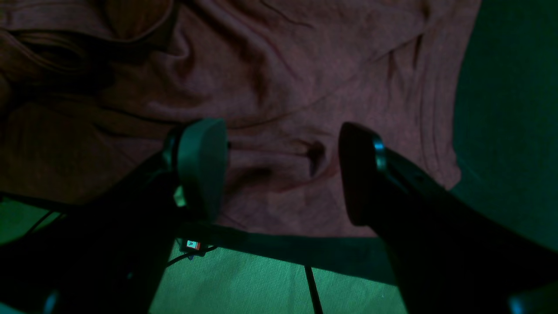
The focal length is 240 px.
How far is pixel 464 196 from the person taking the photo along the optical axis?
0.185 metres

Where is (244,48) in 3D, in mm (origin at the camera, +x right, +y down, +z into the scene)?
(-23, -69, 152)

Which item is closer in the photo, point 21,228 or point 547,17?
point 547,17

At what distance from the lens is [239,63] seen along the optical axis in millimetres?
155

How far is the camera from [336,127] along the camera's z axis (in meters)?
0.166

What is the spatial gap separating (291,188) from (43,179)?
0.161m

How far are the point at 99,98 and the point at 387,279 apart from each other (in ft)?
0.813

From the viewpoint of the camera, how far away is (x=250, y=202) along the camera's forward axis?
0.552ft

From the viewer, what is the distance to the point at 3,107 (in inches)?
5.62

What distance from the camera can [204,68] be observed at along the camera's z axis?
0.154 meters

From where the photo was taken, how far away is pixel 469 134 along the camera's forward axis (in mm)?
178

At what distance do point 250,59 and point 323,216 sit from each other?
0.118m

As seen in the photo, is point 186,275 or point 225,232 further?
point 186,275

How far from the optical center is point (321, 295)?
3.424 ft

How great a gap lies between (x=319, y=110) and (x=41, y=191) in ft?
0.621

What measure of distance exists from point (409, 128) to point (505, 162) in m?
0.088

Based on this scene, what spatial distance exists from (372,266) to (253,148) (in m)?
0.134

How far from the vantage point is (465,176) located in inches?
7.20

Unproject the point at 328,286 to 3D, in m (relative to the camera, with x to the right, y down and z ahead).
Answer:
(0.212, 0.561, 1.037)

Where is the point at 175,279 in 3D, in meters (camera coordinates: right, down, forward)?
(-0.440, 0.513, 1.000)

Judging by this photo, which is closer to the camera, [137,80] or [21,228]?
[137,80]
